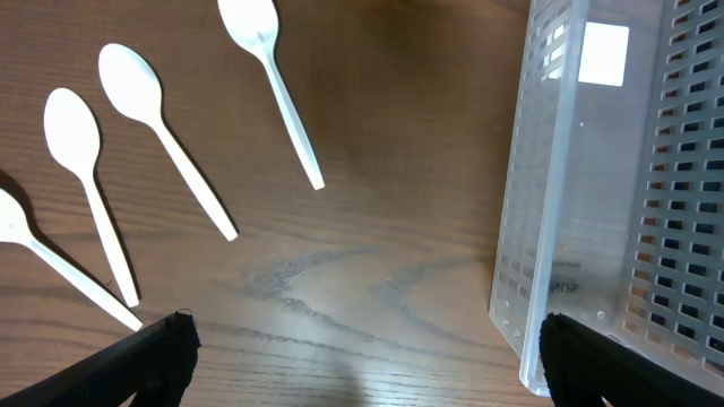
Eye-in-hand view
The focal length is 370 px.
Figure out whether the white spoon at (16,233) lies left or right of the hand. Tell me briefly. Going by the photo, left.
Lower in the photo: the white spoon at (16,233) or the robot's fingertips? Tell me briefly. The robot's fingertips are lower in the photo.
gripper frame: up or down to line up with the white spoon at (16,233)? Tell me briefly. Go down.
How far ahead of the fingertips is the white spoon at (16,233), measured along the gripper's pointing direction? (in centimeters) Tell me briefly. 16 cm ahead.
